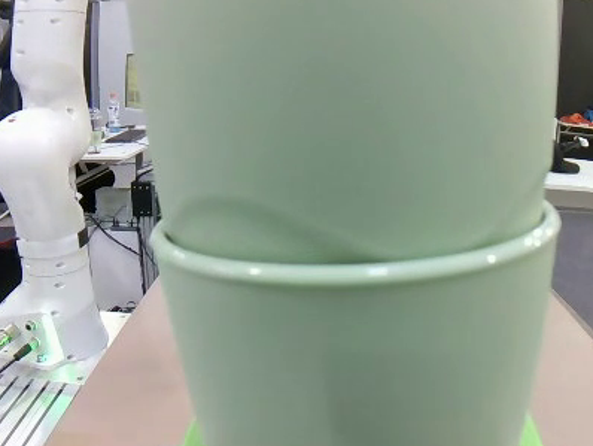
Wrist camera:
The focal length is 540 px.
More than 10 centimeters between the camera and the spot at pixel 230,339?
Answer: no
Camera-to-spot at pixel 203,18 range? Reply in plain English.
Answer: Its depth is about 6.8 centimeters.
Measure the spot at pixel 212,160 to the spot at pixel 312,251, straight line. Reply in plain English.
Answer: Close to 1.9 centimeters.
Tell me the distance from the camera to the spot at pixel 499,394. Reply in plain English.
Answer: Its depth is about 8.2 centimeters.
